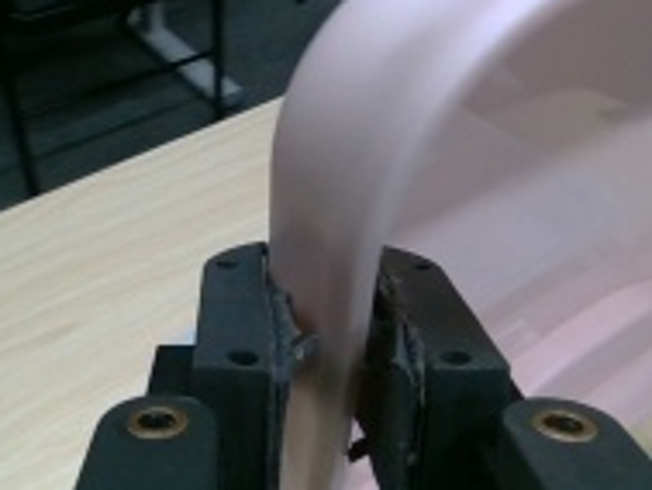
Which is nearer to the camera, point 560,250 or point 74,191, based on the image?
point 560,250

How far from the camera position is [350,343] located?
0.297ft

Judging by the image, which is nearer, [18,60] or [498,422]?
[498,422]

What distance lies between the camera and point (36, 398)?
1.188 feet

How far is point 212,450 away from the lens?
6.4 centimetres

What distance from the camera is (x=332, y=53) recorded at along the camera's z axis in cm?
8.5

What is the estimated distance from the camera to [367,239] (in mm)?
83

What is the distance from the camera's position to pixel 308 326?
0.09m

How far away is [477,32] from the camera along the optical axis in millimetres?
77

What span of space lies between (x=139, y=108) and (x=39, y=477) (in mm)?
1372

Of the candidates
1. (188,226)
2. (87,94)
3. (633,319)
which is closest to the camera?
(633,319)

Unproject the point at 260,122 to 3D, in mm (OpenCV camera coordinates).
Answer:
(-50, -90, 555)

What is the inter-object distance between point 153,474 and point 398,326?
36mm

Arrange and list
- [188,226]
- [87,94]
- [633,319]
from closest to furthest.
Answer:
[633,319]
[188,226]
[87,94]

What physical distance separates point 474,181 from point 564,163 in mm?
26

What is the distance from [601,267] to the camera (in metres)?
0.21

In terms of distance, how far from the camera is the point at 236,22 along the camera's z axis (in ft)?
6.33

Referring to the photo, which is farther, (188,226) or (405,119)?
(188,226)

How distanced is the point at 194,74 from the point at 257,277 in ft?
5.34

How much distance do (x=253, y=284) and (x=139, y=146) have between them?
1.48 m

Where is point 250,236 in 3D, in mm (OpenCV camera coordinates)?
(-48, -5, 463)

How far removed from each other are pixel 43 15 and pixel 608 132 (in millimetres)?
1118

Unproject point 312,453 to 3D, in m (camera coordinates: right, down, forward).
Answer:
(-0.002, 0.028, 0.100)
